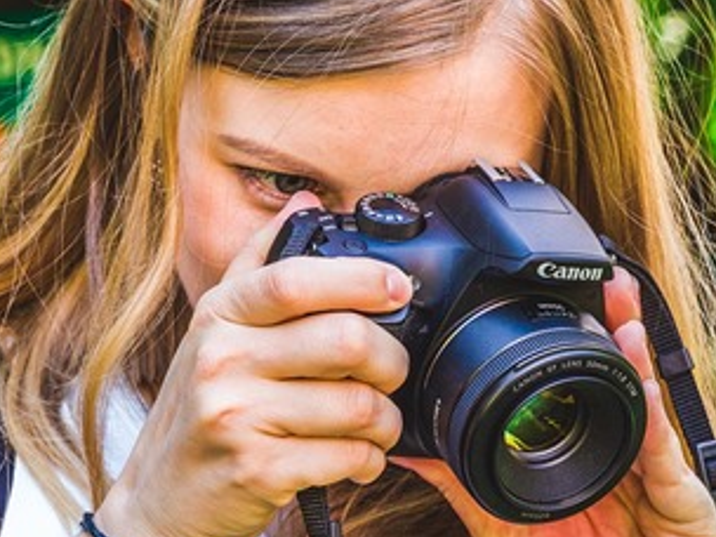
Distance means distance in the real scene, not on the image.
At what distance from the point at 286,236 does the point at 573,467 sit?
1.10ft

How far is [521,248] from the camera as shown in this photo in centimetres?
162

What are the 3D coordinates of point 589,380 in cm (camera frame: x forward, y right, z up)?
(164, 20, -10)

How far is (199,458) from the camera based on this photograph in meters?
1.57

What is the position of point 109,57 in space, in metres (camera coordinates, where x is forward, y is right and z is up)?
(1.97, -0.26, 0.22)

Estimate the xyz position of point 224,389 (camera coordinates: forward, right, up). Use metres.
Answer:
(1.57, -0.11, -0.10)

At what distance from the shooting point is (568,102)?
1.88 metres

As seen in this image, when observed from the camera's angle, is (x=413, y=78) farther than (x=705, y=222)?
No

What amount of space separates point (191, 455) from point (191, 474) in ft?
0.05

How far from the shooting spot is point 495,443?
64.3 inches

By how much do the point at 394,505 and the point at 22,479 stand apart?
41 centimetres

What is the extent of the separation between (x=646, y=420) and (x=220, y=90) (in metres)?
0.49

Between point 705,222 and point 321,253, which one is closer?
point 321,253

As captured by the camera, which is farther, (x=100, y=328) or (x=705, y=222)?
(x=705, y=222)

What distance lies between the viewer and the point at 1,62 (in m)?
6.26

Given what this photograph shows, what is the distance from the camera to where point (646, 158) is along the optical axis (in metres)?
1.92

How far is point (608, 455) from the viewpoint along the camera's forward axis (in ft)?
5.58

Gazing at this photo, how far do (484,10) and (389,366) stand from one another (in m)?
0.38

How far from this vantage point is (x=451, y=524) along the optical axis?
1982 mm

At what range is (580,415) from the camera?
1.71 metres

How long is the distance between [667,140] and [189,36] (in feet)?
2.07
